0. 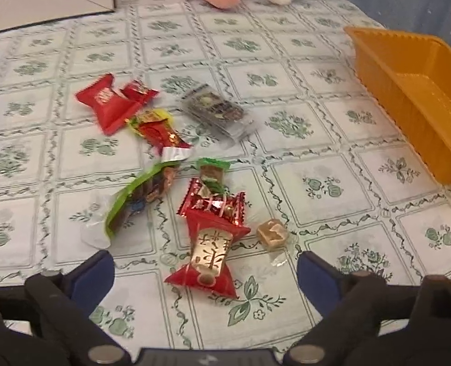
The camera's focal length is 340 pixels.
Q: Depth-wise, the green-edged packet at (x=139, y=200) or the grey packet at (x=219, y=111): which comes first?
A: That's the green-edged packet.
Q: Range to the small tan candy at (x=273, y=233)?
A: Roughly 0.265 m.
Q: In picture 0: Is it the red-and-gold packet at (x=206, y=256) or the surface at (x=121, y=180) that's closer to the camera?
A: That would be the red-and-gold packet at (x=206, y=256).
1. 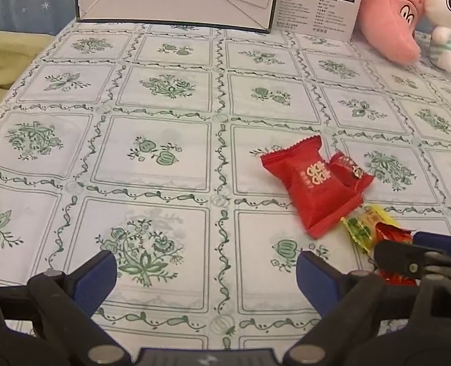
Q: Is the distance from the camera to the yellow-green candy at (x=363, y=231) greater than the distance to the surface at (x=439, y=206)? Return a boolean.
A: false
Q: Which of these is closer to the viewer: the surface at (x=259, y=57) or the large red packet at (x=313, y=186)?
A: The large red packet at (x=313, y=186) sits closer.
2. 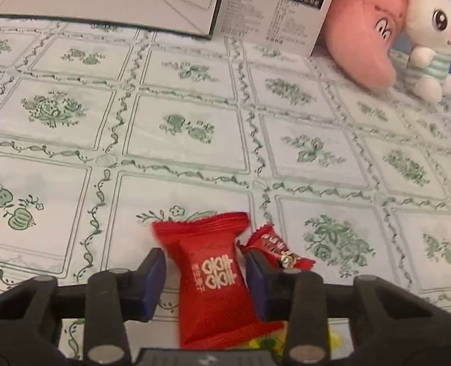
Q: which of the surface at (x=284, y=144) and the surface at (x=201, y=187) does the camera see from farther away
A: It's the surface at (x=284, y=144).
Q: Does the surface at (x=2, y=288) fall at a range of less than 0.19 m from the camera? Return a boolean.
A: true
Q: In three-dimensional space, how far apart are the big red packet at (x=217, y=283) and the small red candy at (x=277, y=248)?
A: Roughly 0.044 m.
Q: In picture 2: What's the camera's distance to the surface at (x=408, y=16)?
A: Roughly 0.374 m.
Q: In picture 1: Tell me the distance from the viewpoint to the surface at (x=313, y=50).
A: Maybe 0.427 m.
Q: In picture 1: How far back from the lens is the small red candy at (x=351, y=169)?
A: The camera is 0.247 m from the small red candy at (x=351, y=169).
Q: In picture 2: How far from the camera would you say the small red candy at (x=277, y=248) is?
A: 0.177 m or so.
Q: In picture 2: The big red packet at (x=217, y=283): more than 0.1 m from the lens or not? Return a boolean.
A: true
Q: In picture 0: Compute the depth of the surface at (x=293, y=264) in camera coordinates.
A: That's 0.263 m.
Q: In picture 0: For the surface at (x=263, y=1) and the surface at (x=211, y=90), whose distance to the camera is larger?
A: The surface at (x=263, y=1), it's more distant.
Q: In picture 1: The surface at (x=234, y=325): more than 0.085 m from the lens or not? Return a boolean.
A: true
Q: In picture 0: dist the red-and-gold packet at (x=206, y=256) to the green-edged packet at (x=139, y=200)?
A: About 0.073 m.
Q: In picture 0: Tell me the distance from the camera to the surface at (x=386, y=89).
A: 0.381 m, roughly.
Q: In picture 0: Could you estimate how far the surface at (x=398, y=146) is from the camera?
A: The camera is 0.366 m from the surface at (x=398, y=146).
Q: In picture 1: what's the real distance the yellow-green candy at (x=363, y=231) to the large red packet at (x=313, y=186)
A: Somewhere around 0.046 m.
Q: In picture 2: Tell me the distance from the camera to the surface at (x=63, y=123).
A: It's about 0.216 m away.
